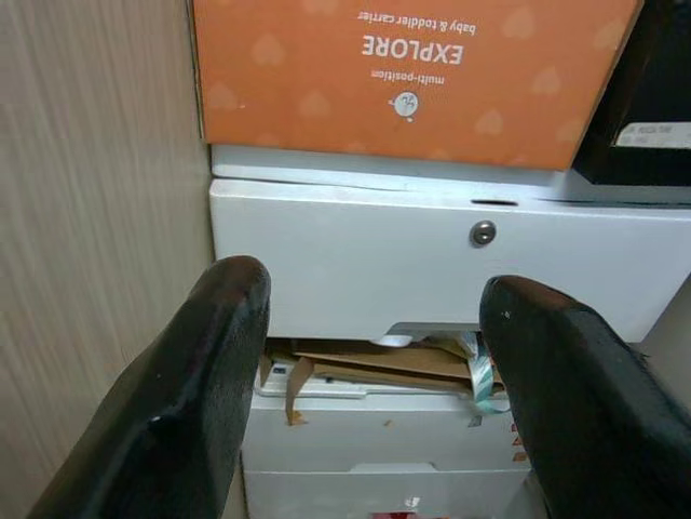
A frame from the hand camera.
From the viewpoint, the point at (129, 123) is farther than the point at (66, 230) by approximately 0.04m.
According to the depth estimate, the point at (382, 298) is 0.40m from the camera.
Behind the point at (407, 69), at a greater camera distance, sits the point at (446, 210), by 0.05m.
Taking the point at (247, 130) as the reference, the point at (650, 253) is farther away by 0.07m.
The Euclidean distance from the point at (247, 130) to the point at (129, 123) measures 0.12m.
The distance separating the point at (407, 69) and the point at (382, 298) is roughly 0.19m.
